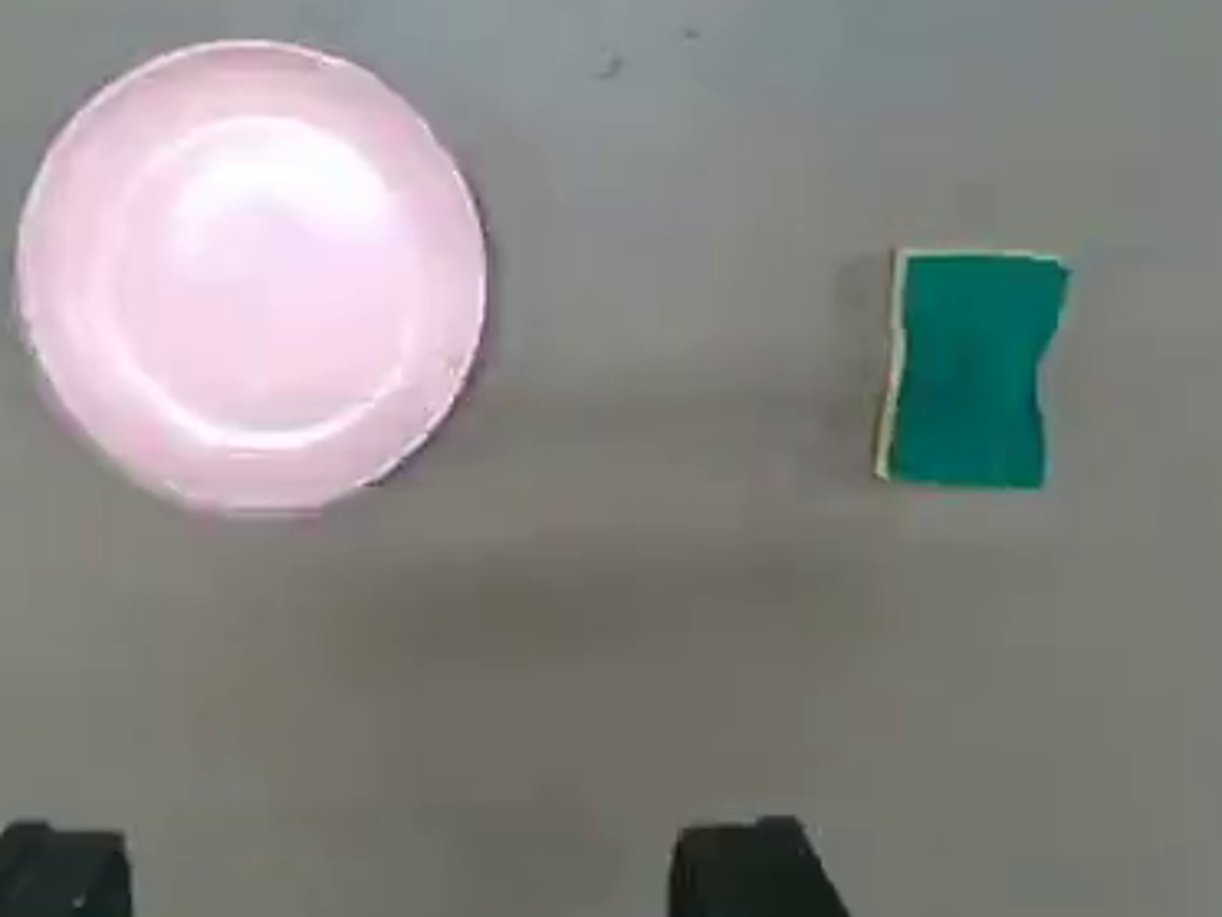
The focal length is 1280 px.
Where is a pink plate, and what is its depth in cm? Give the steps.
Location: (251, 228)
Edges: (18, 276), (484, 276)
Apparent size = 484 - 18 = 466 px
True size ≈ 20.4 cm
Distance from the camera = focal length * true size / apparent size = 1280 * 20.4 / 466 = 56.0 cm
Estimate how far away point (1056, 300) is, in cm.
54.2
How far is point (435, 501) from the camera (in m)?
0.583
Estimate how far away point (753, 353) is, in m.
0.564
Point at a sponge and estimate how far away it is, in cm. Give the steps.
Location: (973, 317)
Edges: (960, 486), (983, 250)
Apparent size = sqrt((983 - 960)^2 + (486 - 250)^2) = 237 px
True size ≈ 10.2 cm
Distance from the camera = focal length * true size / apparent size = 1280 * 10.2 / 237 = 55.1 cm
